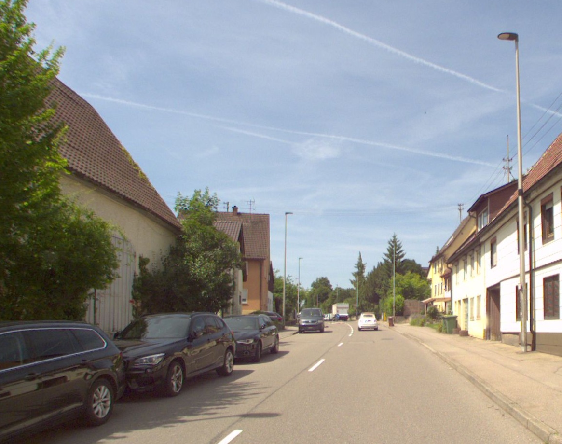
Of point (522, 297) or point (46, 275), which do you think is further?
point (522, 297)

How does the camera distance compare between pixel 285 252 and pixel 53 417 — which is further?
pixel 285 252

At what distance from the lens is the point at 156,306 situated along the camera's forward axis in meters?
21.3

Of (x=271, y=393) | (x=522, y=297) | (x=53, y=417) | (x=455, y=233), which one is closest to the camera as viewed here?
(x=53, y=417)

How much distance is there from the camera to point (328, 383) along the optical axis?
31.5 feet

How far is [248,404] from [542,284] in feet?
32.0

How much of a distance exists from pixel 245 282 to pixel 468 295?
2860 centimetres

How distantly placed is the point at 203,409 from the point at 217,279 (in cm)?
1348

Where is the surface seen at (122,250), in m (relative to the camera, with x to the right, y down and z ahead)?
(-3.71, 0.79, 12.68)

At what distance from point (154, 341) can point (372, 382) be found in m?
4.37

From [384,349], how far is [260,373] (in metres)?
7.71

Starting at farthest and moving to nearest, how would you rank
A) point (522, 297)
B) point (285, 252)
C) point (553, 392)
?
point (285, 252) > point (522, 297) > point (553, 392)

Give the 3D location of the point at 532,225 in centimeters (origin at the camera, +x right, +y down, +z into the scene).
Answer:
(794, -4, 1374)

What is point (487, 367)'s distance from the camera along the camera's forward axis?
9.98 meters

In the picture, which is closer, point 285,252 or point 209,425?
point 209,425

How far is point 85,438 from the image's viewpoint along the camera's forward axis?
20.2 ft

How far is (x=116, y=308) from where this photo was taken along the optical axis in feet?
58.8

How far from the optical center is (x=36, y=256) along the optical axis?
443 inches

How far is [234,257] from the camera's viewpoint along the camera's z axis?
22.6 metres

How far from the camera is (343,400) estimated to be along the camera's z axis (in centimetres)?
767

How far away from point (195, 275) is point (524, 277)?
13.1 m

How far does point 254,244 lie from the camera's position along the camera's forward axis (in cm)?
5073

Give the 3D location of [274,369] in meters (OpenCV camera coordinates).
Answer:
(-0.17, 3.89, 12.51)
